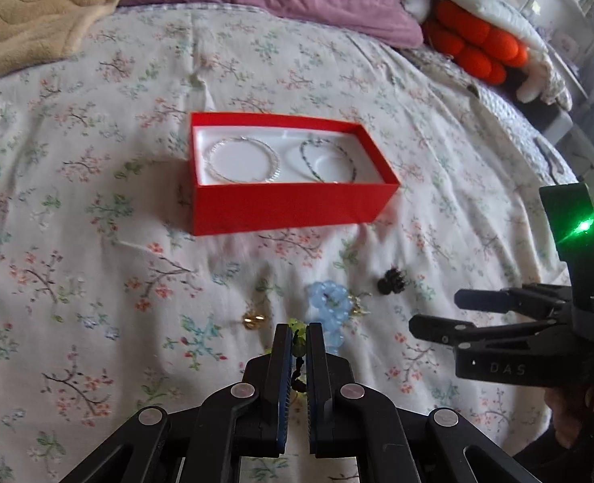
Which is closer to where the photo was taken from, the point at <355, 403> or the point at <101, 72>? The point at <355, 403>.
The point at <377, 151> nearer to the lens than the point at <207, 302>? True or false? False.
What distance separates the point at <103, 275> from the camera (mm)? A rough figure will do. 182 mm.
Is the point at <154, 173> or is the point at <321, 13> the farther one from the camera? The point at <321, 13>.
